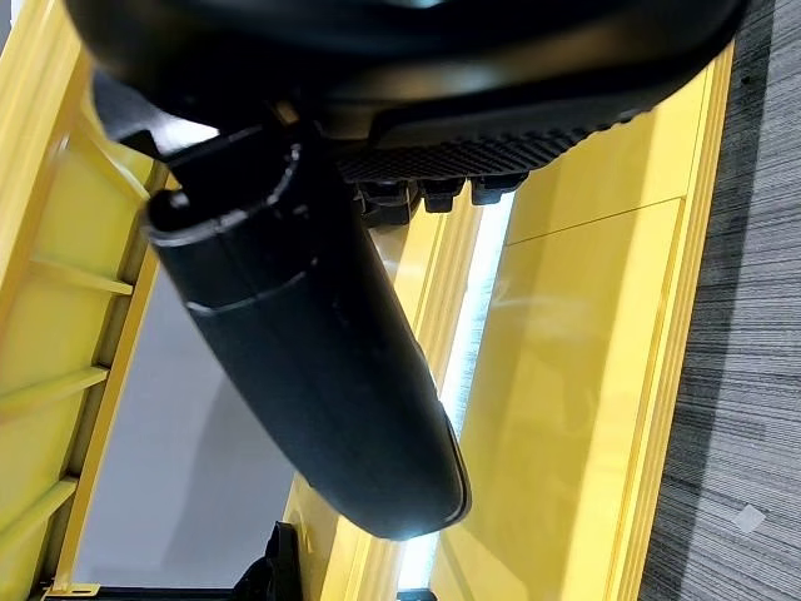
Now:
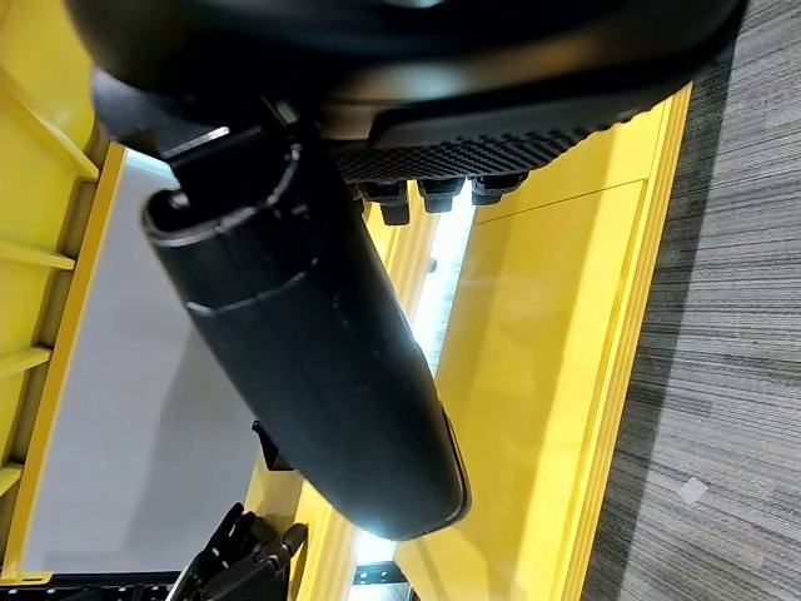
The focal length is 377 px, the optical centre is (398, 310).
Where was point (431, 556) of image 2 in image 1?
[467, 584]
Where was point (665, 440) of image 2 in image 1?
[716, 465]
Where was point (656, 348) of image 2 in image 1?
[702, 369]
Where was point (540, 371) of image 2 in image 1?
[579, 392]
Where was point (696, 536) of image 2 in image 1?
[755, 568]
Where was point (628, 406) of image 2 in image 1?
[676, 429]
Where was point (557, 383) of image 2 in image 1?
[598, 405]
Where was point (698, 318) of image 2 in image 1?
[747, 337]
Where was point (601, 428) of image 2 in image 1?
[647, 452]
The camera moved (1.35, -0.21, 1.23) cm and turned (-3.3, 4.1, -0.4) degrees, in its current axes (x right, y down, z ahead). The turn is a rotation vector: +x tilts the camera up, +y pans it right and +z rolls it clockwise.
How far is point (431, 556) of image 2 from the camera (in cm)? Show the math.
Match in image 1: (467, 584)
Lens distortion: small
With the camera's turn undone = (467, 584) rotated by (3.3, -4.1, 0.4) degrees = (436, 550)
Parallax in y = 550 - 556 = -6 px, too small to triangulate
Depth by eye ~ 80.9 cm
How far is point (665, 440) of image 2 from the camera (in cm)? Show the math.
Match in image 1: (716, 465)
Lens distortion: small
With the camera's turn undone = (716, 465) rotated by (3.3, -4.1, 0.4) degrees = (666, 435)
Parallax in y = 435 - 440 = -5 px, too small to triangulate
Depth by eye ~ 66.8 cm
